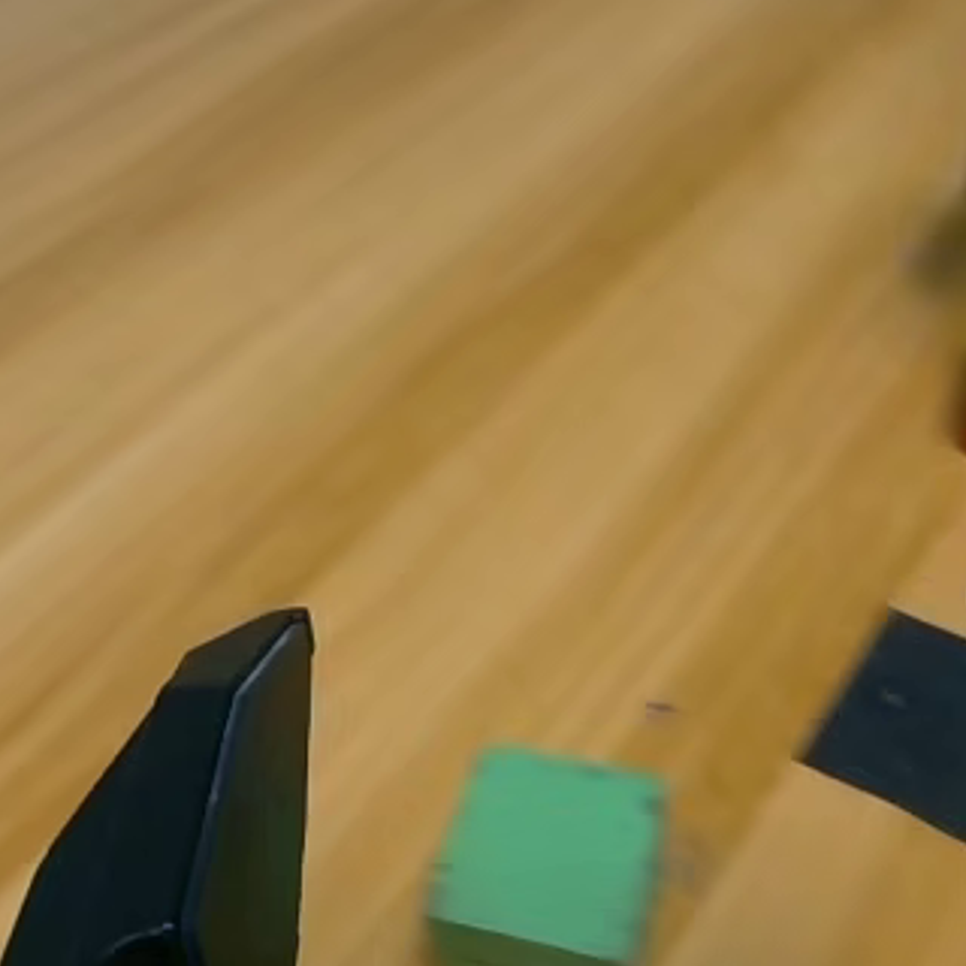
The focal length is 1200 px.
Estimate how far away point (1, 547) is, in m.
0.332
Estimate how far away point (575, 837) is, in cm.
23.4
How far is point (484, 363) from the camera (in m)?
0.377
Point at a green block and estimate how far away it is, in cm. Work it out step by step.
Pixel: (553, 886)
Edges: (436, 861), (657, 908)
Apparent span = sqrt((657 - 436)**2 + (908 - 861)**2) = 226 px
Actual span ~ 4.3 cm
Distance = focal length * actual span / apparent span = 1200 * 4.3 / 226 = 22.8 cm
